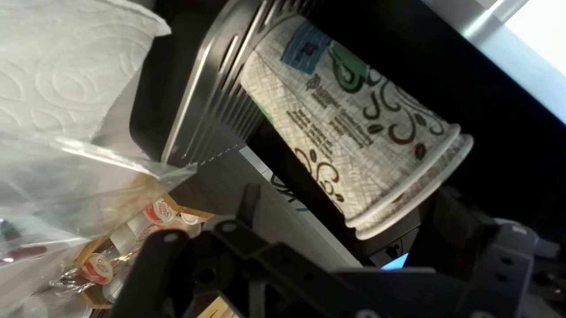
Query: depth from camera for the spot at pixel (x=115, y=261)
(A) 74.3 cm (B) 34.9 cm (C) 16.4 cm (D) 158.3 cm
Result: B
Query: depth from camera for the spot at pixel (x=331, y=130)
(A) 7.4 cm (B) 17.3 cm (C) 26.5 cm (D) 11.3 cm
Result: B
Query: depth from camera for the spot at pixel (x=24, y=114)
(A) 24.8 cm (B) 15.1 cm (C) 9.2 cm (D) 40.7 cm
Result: B
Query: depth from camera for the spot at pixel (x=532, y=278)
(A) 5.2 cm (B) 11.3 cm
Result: B
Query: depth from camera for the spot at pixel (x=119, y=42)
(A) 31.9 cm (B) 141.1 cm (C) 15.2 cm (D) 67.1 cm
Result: C
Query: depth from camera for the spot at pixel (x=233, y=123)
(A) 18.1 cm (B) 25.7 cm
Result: B
